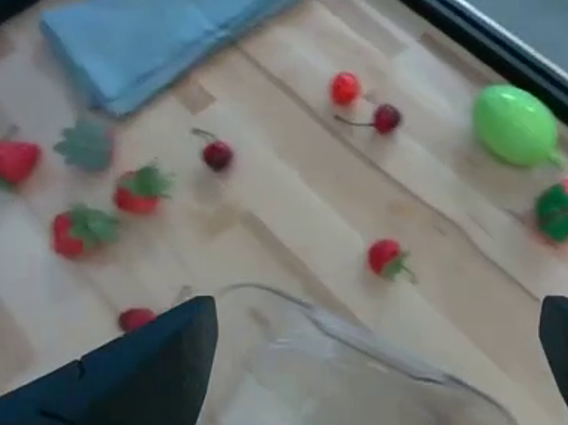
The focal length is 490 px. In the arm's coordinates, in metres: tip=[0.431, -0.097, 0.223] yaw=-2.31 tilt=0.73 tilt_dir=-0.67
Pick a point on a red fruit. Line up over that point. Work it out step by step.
Red fruit: pixel (344, 86)
Spot straight below the gripper: (383, 387)
Offset right in the picture: about -0.026 m
Offset up in the picture: about 0.226 m
Picture right, in the arm's axes = (cos(yaw), sin(yaw)) = (cos(-2.31), sin(-2.31)) = (-0.674, -0.739)
Picture up, in the arm's axes = (-sin(yaw), cos(yaw)) = (0.739, -0.674)
Move = offset right * picture right + offset up * picture up = -0.026 * (-0.674, -0.739) + 0.226 * (0.739, -0.674) = (0.185, -0.133) m
New position = tip + move = (0.431, -0.097) + (0.185, -0.133) = (0.616, -0.230) m
Distance to move = sqrt(0.185^2 + (-0.133)^2) = 0.228 m
Already lined up (within 0.02 m)? 0.228 >= 0.02, so no
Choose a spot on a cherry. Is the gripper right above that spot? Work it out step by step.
Cherry: pixel (219, 153)
Spot straight below the gripper: (383, 387)
Offset right in the picture: about -0.120 m
Offset up in the picture: about 0.168 m
Picture right, in the arm's axes = (cos(yaw), sin(yaw)) = (cos(-2.31), sin(-2.31)) = (-0.674, -0.739)
Picture up, in the arm's axes = (-sin(yaw), cos(yaw)) = (0.739, -0.674)
Move = offset right * picture right + offset up * picture up = -0.120 * (-0.674, -0.739) + 0.168 * (0.739, -0.674) = (0.205, -0.025) m
New position = tip + move = (0.431, -0.097) + (0.205, -0.025) = (0.636, -0.122) m
Distance to move = sqrt(0.205^2 + (-0.025)^2) = 0.207 m
Lined up (within 0.02 m)? 0.207 >= 0.02, so no
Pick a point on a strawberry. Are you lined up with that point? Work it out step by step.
Strawberry: pixel (84, 226)
Spot straight below the gripper: (383, 387)
Offset right in the picture: about -0.212 m
Offset up in the picture: about 0.109 m
Picture right, in the arm's axes = (cos(yaw), sin(yaw)) = (cos(-2.31), sin(-2.31)) = (-0.674, -0.739)
Picture up, in the arm's axes = (-sin(yaw), cos(yaw)) = (0.739, -0.674)
Move = offset right * picture right + offset up * picture up = -0.212 * (-0.674, -0.739) + 0.109 * (0.739, -0.674) = (0.223, 0.083) m
New position = tip + move = (0.431, -0.097) + (0.223, 0.083) = (0.654, -0.014) m
Distance to move = sqrt(0.223^2 + 0.083^2) = 0.238 m
Lined up (within 0.02 m)? 0.238 >= 0.02, so no
